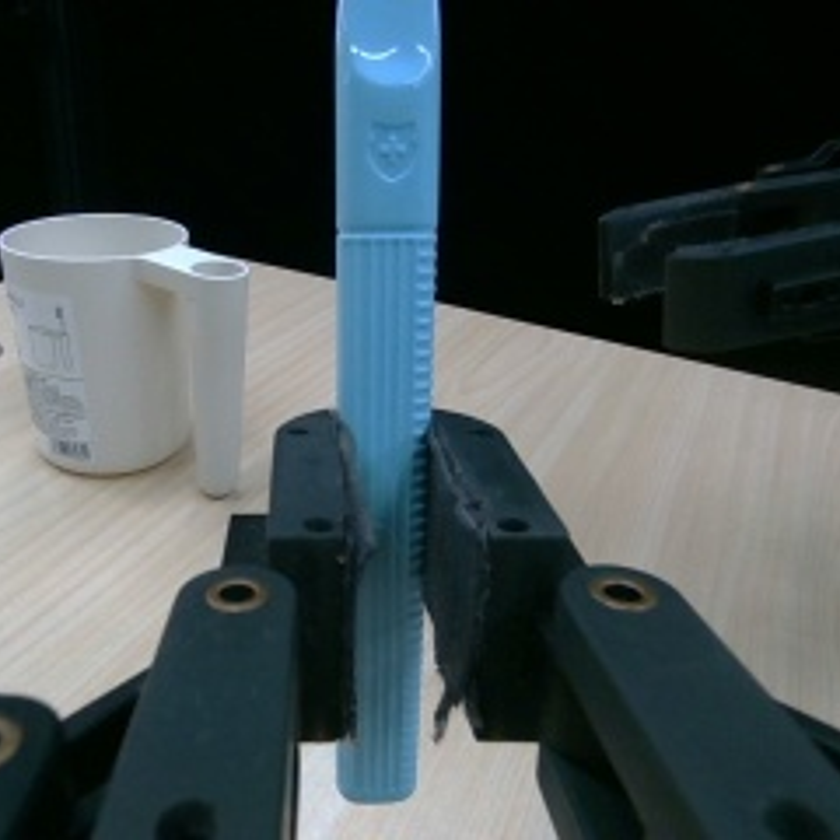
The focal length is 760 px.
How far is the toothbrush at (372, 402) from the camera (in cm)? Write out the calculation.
Real size ≈ 1.1 cm
Edges: (337, 402), (432, 402)
Size in the image = 432 − 337 = 95 px
Depth = focal length × real size / size in the image = 760 × 1.1 / 95 = 8.8 cm
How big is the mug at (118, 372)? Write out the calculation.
Real size ≈ 11.6 cm
Edges: (114, 473), (126, 214)
Size in the image = √((126 − 114)² + (473 − 214)²) = 259 px
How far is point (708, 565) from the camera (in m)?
0.302
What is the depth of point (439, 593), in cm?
8.6
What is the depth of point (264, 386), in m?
0.419
